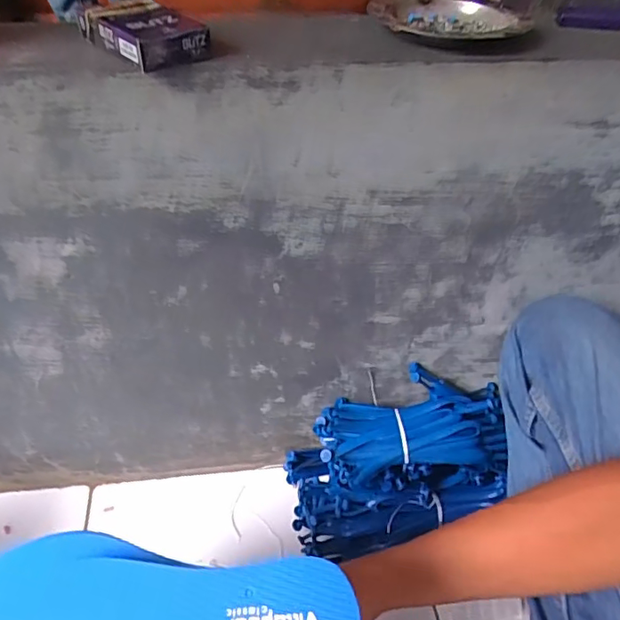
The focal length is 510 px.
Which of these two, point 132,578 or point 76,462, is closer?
point 132,578

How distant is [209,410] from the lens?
59.4cm

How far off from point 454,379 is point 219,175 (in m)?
0.38

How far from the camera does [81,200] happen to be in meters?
0.38

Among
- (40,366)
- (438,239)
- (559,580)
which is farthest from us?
(40,366)

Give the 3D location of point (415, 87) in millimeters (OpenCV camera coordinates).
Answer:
(75, -158, 353)

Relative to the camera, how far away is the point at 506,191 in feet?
1.41

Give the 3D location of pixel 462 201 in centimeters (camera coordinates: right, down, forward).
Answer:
(12.9, -9.3, 43.3)

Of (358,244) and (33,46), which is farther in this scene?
(358,244)

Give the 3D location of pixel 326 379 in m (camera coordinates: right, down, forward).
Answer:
(0.017, 0.077, 0.582)

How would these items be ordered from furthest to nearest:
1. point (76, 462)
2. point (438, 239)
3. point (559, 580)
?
point (76, 462) > point (438, 239) > point (559, 580)

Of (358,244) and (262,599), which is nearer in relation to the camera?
(262,599)

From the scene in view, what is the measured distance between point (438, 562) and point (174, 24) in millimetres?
451

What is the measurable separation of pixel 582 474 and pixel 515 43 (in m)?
0.31

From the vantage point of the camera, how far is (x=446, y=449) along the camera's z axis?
0.56 meters

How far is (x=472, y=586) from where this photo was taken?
1.375ft

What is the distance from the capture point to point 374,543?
1.872 feet

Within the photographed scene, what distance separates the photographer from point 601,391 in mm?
432

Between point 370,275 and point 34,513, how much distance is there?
0.52m

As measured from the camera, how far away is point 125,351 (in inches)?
19.91

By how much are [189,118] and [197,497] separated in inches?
19.58

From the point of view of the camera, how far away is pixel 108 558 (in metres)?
0.34

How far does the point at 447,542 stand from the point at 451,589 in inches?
1.46
